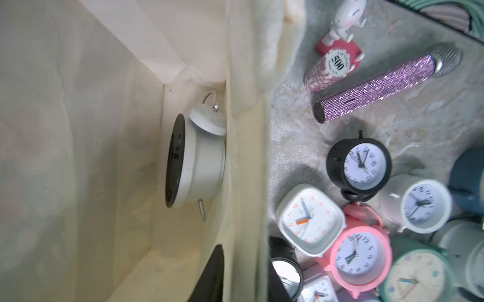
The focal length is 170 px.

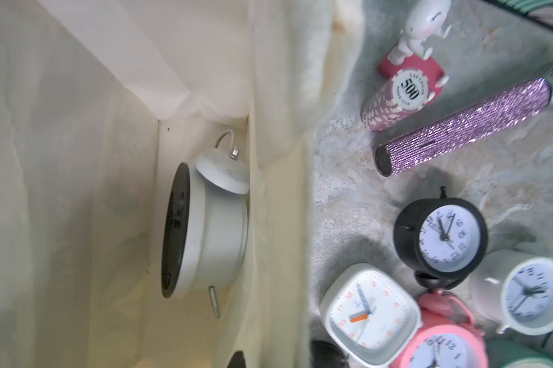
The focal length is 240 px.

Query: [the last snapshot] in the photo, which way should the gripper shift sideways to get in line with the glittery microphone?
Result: right
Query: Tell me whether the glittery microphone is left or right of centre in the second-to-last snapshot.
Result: right
